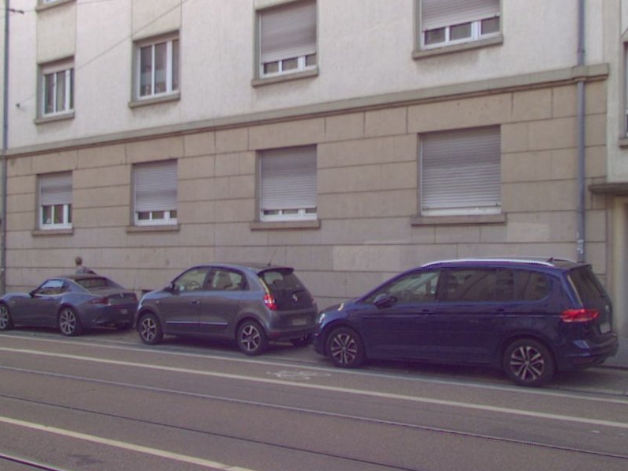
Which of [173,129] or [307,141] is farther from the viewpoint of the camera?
[173,129]

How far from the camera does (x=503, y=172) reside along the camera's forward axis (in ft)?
49.0

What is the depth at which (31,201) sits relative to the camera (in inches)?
899

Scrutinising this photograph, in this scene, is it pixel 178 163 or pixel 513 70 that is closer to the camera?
pixel 513 70

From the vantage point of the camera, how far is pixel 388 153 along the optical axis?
16228mm

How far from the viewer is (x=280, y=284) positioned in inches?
540

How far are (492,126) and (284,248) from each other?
523 centimetres

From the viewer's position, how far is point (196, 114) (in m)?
19.3

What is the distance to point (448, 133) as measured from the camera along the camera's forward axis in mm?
15743

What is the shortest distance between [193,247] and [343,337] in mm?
7971

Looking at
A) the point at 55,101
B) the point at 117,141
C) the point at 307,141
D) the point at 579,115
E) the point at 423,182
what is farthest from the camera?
the point at 55,101

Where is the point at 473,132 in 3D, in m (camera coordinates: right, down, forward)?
(3.04, -1.92, 15.47)

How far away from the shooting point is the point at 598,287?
10619mm

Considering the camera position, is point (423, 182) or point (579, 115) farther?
point (423, 182)

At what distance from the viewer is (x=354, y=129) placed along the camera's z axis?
16688 millimetres

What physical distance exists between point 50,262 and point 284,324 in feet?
37.4

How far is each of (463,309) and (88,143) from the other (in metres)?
13.6

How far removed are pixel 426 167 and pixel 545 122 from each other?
2.47 meters

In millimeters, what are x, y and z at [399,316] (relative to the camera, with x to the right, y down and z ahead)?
(1212, 1134, 11497)

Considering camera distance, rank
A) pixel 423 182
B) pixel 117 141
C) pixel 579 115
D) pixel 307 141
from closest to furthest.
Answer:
1. pixel 579 115
2. pixel 423 182
3. pixel 307 141
4. pixel 117 141

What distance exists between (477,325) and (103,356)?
6.03 metres

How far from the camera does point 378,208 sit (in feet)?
53.6

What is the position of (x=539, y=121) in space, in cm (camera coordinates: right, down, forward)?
(404, -200, 1460)
